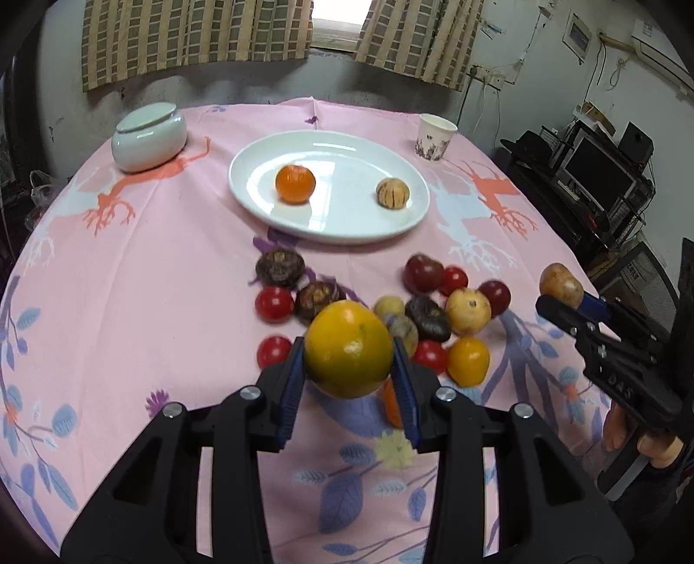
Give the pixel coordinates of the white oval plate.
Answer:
[347,226]

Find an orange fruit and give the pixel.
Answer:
[295, 183]

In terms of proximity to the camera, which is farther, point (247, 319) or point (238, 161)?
point (238, 161)

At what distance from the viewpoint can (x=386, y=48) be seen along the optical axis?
0.684 meters

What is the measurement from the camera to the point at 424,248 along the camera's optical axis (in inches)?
11.83

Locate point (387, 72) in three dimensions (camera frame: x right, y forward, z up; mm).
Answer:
(164, 838, 819)

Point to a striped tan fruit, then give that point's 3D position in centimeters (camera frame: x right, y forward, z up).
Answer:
(393, 193), at (5.5, 30.5, 9.7)

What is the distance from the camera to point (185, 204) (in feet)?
0.878

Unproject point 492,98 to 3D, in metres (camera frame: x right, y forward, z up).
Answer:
(0.722, 0.954, 0.875)

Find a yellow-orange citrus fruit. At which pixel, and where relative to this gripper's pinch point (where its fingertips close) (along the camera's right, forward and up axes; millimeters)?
(348, 348), offset (1, -33, 7)

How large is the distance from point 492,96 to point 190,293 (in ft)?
4.727

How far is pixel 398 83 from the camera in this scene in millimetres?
887

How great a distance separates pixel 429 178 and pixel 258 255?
12.33 inches

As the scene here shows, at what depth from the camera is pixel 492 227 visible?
1.159 ft

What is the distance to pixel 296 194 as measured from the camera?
0.922 ft

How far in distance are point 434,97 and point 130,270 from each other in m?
1.240

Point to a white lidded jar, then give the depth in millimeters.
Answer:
[150, 137], 271 millimeters

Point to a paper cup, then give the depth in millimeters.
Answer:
(437,137), 401 millimeters

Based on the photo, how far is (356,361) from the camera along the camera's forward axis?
0.318 ft

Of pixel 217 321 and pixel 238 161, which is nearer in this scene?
pixel 217 321

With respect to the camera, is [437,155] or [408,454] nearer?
[408,454]

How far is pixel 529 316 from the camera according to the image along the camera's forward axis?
0.264 meters

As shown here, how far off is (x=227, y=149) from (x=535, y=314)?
0.488 metres
